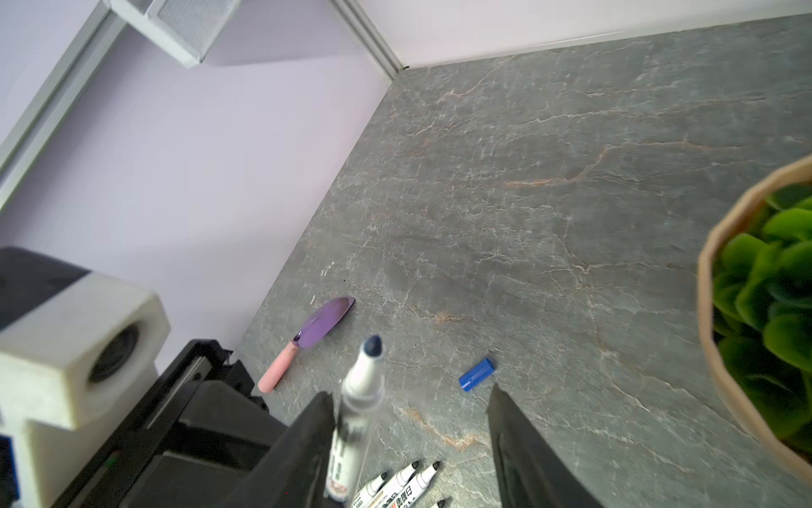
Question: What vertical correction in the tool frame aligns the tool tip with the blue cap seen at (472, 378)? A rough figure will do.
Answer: Down: 5in.

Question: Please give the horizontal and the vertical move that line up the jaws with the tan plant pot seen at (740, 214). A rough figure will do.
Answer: Right: 5in and up: 2in.

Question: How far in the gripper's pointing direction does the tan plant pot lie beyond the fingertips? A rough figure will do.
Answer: 2in.

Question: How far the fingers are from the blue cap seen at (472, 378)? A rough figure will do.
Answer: 8in.

